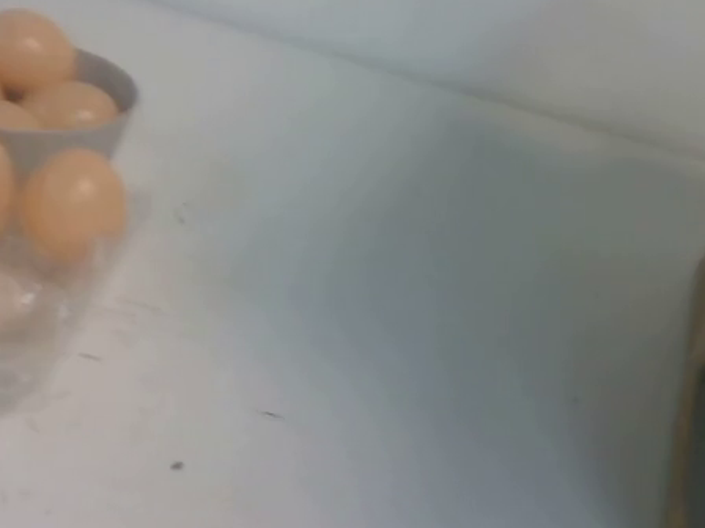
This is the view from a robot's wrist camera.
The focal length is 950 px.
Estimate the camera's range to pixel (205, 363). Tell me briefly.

The depth is 40.8 centimeters.

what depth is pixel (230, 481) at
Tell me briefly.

Somewhere near 35.3 centimeters.

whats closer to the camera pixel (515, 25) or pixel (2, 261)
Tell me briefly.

Pixel (2, 261), it seems.

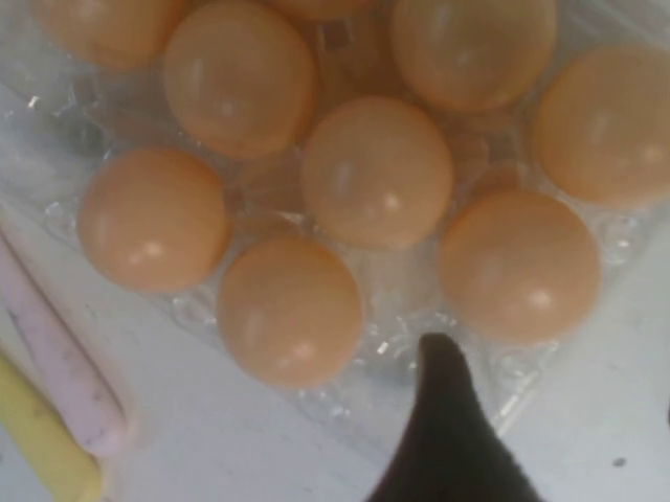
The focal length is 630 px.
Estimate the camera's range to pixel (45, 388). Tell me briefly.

The depth is 24.2 centimeters.

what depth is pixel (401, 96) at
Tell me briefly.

Somewhere near 19.5 centimeters.

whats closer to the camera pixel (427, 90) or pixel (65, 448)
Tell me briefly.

Pixel (427, 90), it seems.

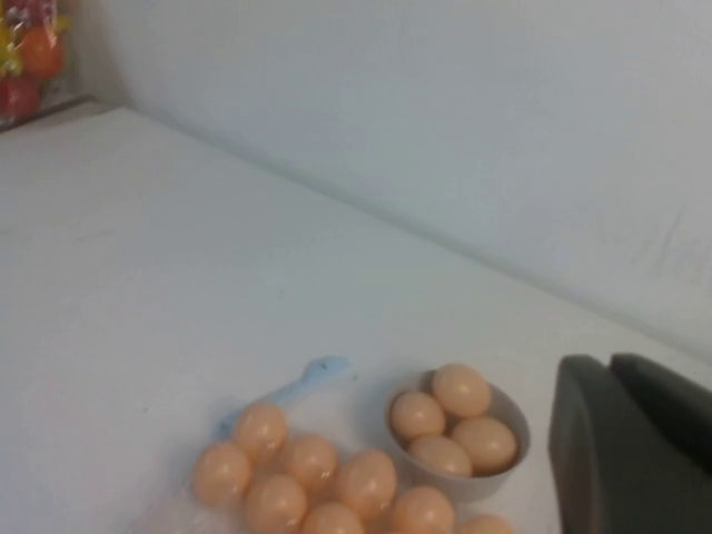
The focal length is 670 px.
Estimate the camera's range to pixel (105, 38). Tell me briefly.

The depth is 108.5 centimeters.

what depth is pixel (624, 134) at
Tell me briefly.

Somewhere near 65.6 centimeters.

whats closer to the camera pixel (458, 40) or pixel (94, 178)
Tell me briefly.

Pixel (458, 40), it seems.

